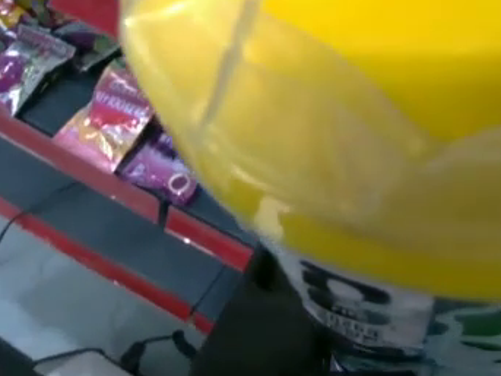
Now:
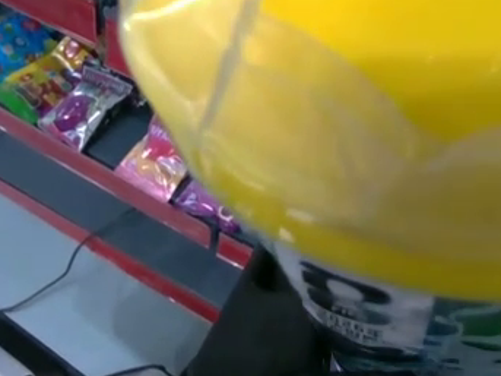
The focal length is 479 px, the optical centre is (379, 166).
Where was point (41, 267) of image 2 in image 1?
out of view
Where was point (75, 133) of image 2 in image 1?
[7, 96]
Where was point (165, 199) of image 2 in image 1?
[111, 171]
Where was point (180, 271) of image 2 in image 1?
[123, 250]
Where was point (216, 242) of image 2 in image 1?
[165, 216]
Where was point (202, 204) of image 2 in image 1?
[151, 175]
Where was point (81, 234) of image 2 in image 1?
[12, 211]
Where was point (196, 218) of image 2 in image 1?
[144, 190]
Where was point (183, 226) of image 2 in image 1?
[130, 200]
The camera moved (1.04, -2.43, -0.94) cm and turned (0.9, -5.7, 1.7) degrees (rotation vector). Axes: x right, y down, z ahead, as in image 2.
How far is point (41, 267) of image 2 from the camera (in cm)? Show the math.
Same point in image 1: out of view, so can't triangulate
Estimated depth ~ 114.4 cm
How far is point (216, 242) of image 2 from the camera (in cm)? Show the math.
Same point in image 1: (165, 216)
Lens distortion: small
With the camera's turn undone = (165, 216) rotated by (-0.9, 5.7, -1.7) degrees = (221, 227)
Parallax in y = 227 - 242 = -15 px
Pixels from centre = 227 - 166 = 61 px
Depth = (focal length * move down - pixels from centre * move ahead) / parallax = (479 * (-2.43) - 61 * (-0.94)) / (-15) = (-1163.97 - (-57.34)) / (-15) = -1106.63 / (-15) = 73.8 cm
